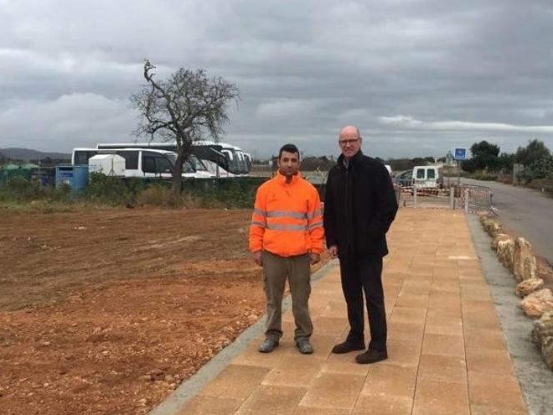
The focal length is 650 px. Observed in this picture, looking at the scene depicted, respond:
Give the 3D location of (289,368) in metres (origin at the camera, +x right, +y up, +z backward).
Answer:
(0.10, -1.24, -5.02)

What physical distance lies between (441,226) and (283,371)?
13.3 m

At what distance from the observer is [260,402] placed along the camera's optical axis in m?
4.35

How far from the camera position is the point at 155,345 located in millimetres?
5686

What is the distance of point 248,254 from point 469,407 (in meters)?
8.04

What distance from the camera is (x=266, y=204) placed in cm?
525

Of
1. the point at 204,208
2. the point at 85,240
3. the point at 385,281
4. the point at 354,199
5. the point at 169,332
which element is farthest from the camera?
the point at 204,208

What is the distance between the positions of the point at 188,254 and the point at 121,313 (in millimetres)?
5510

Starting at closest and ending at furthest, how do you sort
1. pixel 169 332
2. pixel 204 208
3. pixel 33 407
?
1. pixel 33 407
2. pixel 169 332
3. pixel 204 208

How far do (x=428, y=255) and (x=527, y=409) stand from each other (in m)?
7.51

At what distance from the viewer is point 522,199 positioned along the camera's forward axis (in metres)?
34.0

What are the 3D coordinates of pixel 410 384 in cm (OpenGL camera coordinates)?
(97, -127, -464)

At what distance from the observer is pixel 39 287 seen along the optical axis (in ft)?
30.6

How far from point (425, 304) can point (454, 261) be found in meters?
3.79

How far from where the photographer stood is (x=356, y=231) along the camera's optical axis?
5.05 metres

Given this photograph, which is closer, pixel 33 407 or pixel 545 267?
pixel 33 407

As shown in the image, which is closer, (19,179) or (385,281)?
(385,281)

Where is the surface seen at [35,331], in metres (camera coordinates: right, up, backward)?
(-2.29, -1.18, -6.27)

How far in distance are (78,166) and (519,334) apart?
84.1 feet

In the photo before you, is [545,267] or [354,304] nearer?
[354,304]

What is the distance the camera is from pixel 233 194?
26.6 m

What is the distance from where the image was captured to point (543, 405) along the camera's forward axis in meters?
4.29

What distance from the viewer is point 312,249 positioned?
207 inches
